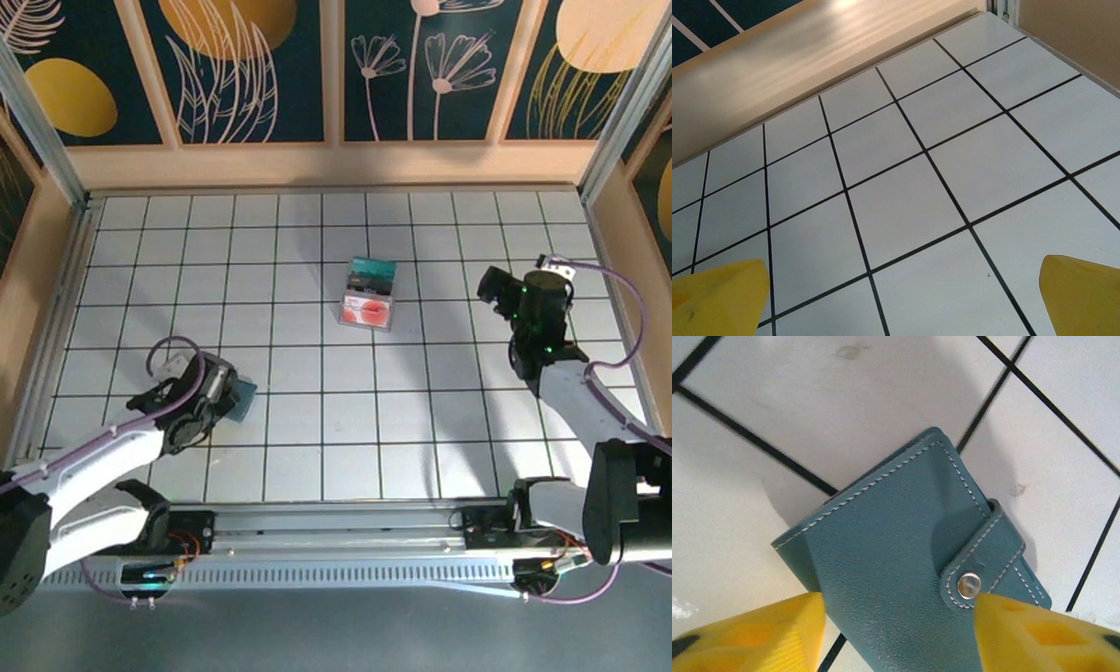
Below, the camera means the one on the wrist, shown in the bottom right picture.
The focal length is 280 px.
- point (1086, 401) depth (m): 0.149
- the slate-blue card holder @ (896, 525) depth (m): 0.103
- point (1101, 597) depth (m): 0.152
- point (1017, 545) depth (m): 0.119
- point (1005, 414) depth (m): 0.133
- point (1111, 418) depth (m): 0.155
